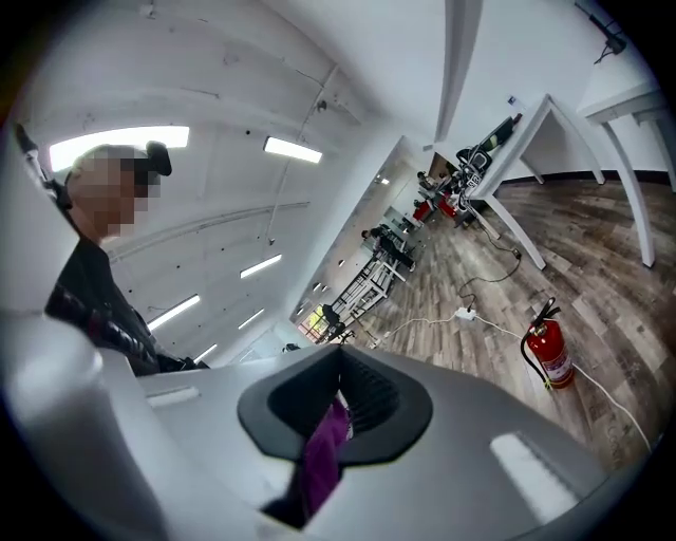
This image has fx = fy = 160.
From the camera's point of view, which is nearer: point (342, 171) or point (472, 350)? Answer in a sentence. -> Pretty sure it's point (472, 350).
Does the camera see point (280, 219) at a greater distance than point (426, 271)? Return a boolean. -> true
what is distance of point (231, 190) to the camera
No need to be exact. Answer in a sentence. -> I'd say 2.2 m.
